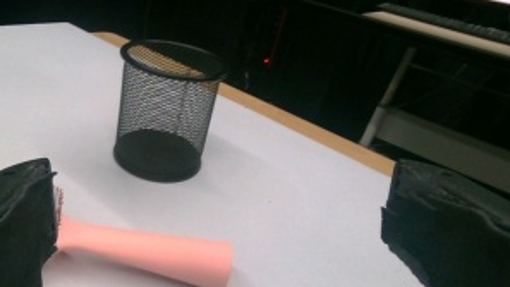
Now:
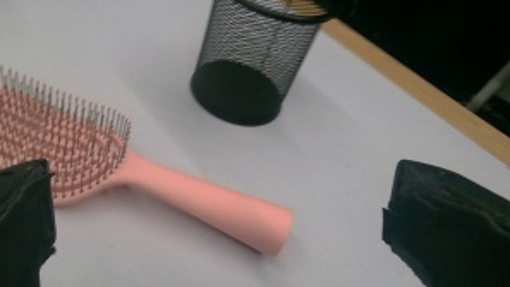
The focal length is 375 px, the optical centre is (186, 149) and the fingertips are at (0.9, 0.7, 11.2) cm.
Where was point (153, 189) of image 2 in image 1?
[94, 249]
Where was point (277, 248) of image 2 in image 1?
[224, 282]
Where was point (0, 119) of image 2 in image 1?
out of view
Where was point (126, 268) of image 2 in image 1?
out of view
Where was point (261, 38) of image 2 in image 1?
[171, 101]
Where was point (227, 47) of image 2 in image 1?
[142, 113]
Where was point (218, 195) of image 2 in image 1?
[159, 241]
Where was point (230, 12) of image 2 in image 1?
[140, 82]
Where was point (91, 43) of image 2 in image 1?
[10, 129]
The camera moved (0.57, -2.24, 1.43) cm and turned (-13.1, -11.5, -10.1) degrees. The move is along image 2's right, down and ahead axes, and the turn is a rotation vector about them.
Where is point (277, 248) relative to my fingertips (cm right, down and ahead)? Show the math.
Same point in image 1: (224, 282)
Lens distortion: small
Without the rotation = (224, 282) rotated by (13.1, 11.5, 10.1) degrees = (282, 205)
Disparity in y = 205 - 248 = -43 px
Pixels from centre = 205 - 149 = 56 px
Depth = (focal length * move down - pixels from centre * move ahead) / disparity = (375 * (-2.24) - 56 * 1.43) / (-43) = (-840 - 80.08) / (-43) = -920.08 / (-43) = 21.4 cm
Right of the camera = (x - centre x) * depth / focal length = (277 - 186) * 21.4 / 375 = 5.2 cm
Down from the camera = (y - centre y) * depth / focal length = (248 - 149) * 21.4 / 375 = 5.6 cm
From the fingertips = (right, down, depth) - fingertips = (5.2, 5.6, 21.4) - (0.9, 0.7, 11.2) = (4.3, 4.9, 10.2) cm
Would the fingertips close on that exact spot? no
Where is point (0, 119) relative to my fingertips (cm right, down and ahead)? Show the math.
Same point in image 1: out of view, so can't triangulate
Estimated depth: about 24.1 cm
Right of the camera = (x - centre x) * depth / focal length = (0 - 186) * 24.1 / 375 = -12.0 cm
Down from the camera = (y - centre y) * depth / focal length = (119 - 149) * 24.1 / 375 = -1.9 cm
From the fingertips = (right, down, depth) - fingertips = (-12.0, -1.9, 24.1) - (0.9, 0.7, 11.2) = (-12.9, -2.6, 12.9) cm
Would the fingertips close on that exact spot? no
